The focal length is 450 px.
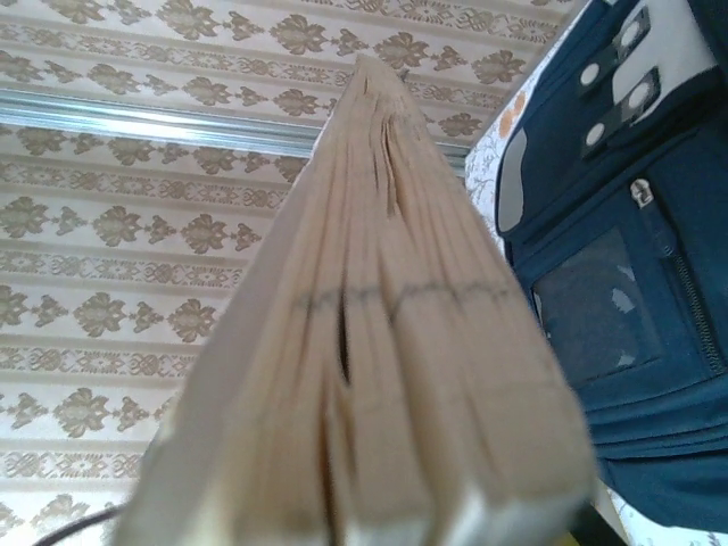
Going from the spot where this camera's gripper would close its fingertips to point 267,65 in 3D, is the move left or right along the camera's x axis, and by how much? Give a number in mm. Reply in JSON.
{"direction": "left", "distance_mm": 141}

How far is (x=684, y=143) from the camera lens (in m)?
0.207

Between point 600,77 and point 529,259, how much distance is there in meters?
0.131

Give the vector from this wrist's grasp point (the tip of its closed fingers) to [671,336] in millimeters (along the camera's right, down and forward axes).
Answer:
(142, -6, 114)

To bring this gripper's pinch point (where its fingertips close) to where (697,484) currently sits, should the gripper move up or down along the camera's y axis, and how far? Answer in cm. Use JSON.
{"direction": "down", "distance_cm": 7.2}

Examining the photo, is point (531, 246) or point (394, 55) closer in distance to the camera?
point (531, 246)

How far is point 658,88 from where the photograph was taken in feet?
0.774

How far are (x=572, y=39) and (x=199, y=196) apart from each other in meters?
0.583

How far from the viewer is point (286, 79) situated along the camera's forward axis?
2.119 feet

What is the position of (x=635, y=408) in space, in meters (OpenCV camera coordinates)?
(0.137, 0.069, 0.224)

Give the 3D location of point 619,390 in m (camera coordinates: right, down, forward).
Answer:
(0.135, 0.063, 0.235)

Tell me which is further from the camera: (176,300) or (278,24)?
(176,300)

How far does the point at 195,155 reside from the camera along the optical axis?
74.6 cm

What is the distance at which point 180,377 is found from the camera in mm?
663

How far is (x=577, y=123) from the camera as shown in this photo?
310 millimetres

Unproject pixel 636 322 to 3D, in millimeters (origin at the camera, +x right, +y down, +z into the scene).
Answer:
(140, 26, 229)

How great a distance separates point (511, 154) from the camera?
391mm

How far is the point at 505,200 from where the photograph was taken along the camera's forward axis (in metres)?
0.370

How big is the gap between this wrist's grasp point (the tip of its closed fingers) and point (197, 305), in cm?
65.6

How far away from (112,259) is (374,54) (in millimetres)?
498

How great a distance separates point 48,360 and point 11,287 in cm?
12.3

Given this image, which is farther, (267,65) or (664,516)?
(267,65)

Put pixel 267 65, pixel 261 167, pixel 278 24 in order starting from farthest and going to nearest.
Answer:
pixel 261 167, pixel 267 65, pixel 278 24

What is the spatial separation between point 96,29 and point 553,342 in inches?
25.61

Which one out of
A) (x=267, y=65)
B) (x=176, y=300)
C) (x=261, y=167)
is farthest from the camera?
(x=261, y=167)

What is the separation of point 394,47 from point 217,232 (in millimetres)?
390

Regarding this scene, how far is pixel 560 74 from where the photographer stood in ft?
1.161
